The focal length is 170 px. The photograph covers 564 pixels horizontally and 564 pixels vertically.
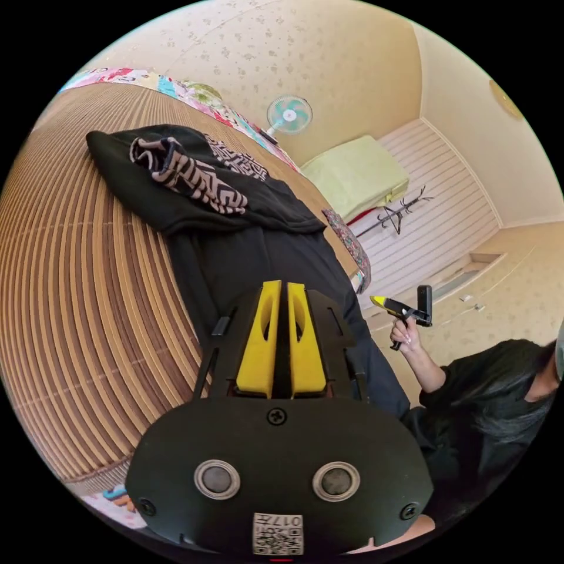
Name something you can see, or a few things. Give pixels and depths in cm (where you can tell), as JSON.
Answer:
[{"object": "ribbed bamboo mat", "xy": [71, 281]}, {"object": "black long sleeve", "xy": [253, 259], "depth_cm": 20.2}]

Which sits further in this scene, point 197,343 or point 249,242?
point 249,242

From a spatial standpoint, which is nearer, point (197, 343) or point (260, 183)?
point (197, 343)

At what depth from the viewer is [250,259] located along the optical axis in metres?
0.198

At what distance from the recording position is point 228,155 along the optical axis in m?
0.295

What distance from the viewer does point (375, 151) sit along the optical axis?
1591mm

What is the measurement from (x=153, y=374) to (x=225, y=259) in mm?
131

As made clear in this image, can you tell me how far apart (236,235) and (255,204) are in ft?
0.276

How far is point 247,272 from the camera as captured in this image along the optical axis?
7.34 inches

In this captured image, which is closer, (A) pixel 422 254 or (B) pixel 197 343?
(B) pixel 197 343

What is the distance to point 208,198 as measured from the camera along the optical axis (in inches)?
6.07

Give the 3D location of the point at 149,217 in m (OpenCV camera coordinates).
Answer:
(-0.121, -0.061, 0.109)

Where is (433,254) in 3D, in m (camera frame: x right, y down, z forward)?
(2.157, -0.460, 1.824)

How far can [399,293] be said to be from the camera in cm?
222.9

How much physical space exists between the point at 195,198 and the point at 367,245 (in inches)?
101.22

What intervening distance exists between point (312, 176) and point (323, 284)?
2.207 meters

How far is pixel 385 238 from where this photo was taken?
2127mm

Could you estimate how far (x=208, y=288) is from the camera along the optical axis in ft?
0.466
